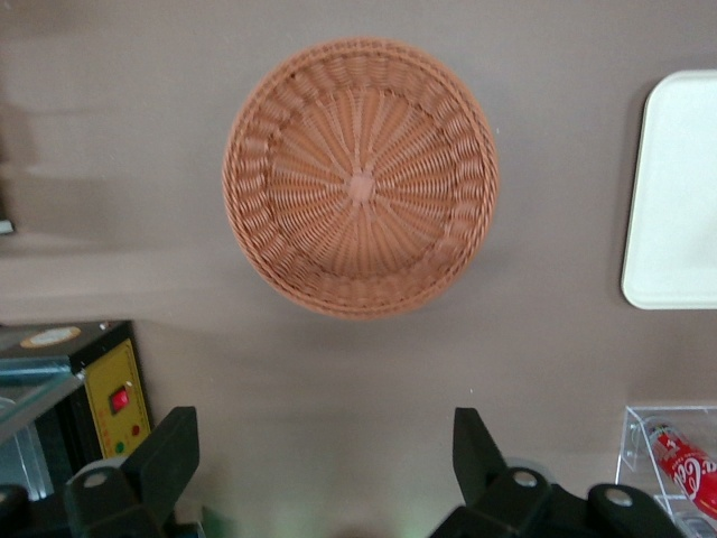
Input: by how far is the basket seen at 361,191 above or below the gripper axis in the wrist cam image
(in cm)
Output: Up by 9.1 cm
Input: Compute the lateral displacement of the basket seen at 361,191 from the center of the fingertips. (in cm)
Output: Right by 1.4 cm
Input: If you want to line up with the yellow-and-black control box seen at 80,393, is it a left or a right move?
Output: Left
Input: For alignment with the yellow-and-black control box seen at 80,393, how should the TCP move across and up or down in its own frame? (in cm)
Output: Left by 29.2 cm, down by 12.6 cm
